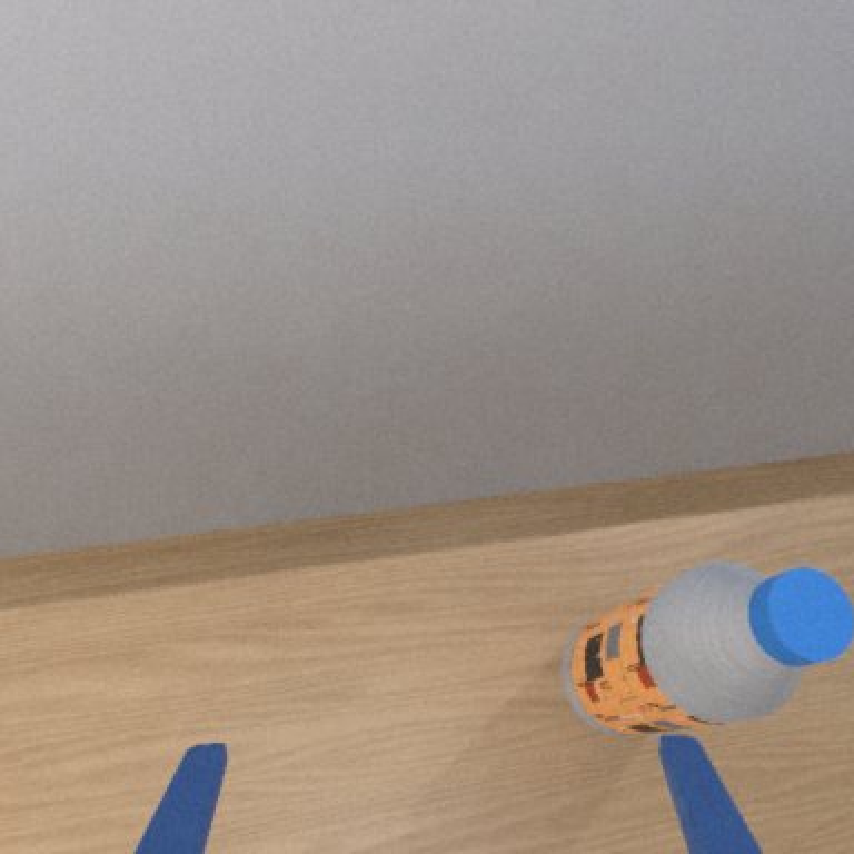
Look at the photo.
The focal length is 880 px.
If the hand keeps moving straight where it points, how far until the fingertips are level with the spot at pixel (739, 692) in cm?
11.8 cm
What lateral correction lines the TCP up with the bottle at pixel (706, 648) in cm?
9.4 cm right
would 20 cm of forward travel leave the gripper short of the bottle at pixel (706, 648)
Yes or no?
No
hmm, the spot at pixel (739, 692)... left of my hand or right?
Right
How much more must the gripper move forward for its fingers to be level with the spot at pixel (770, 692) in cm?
11.7 cm
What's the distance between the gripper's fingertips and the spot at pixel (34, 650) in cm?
30.0 cm
